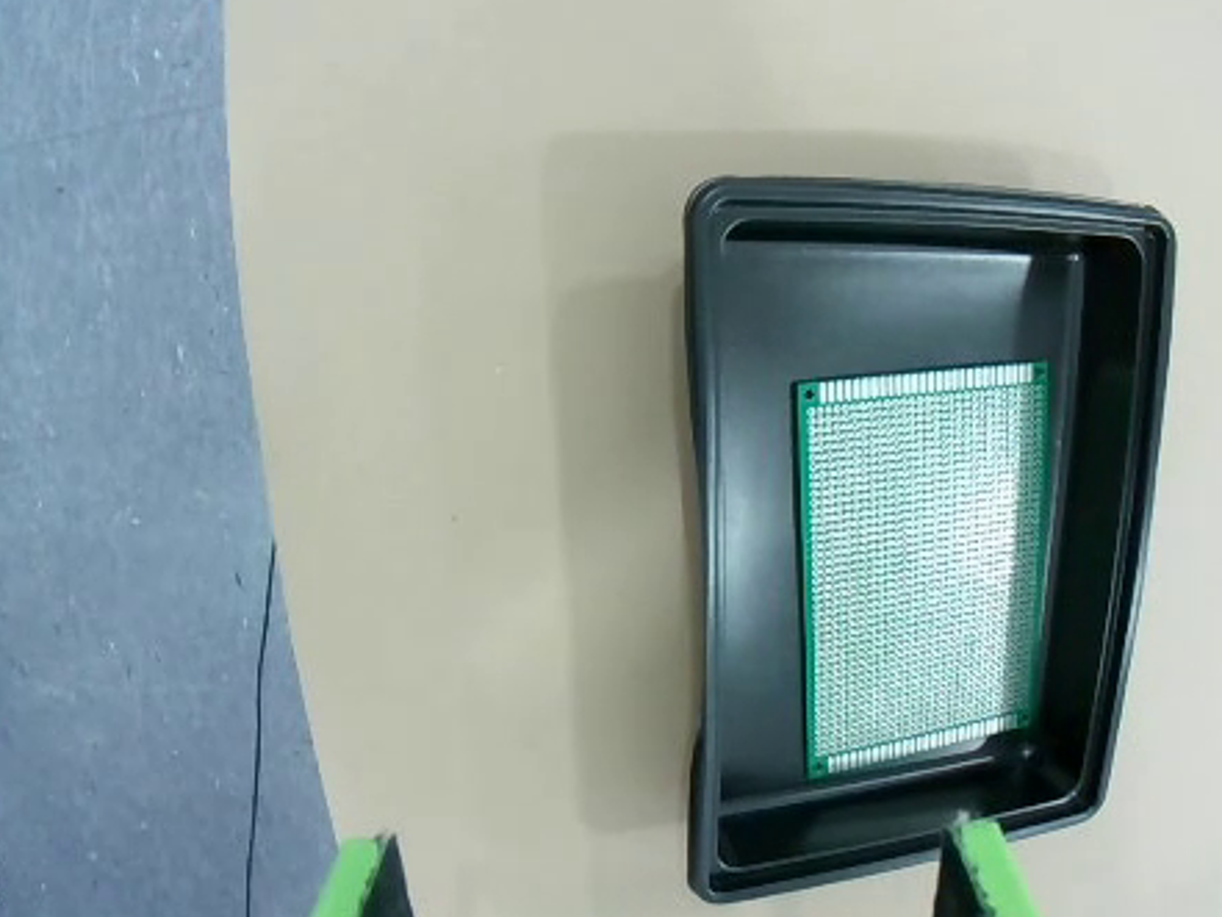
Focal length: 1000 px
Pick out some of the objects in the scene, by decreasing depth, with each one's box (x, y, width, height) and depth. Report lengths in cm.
- green perforated circuit board: [795, 363, 255, 413]; 27.9 cm
- black plastic tray: [684, 177, 491, 723]; 24.9 cm

